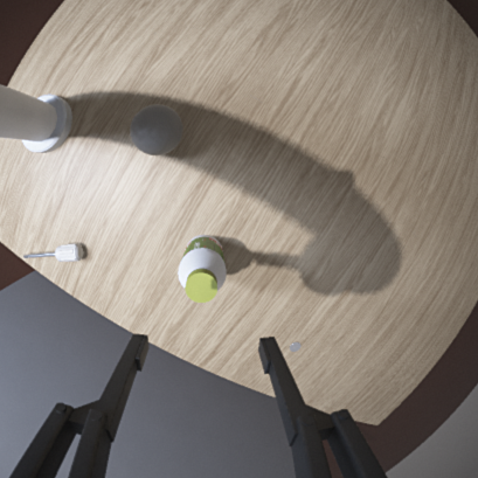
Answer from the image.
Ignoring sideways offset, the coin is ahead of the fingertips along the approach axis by 0.218 meters.
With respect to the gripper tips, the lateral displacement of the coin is 0.149 meters right.
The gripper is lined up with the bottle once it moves 0.002 meters left and 0.003 meters up.
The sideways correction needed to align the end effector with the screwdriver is 0.206 meters left.
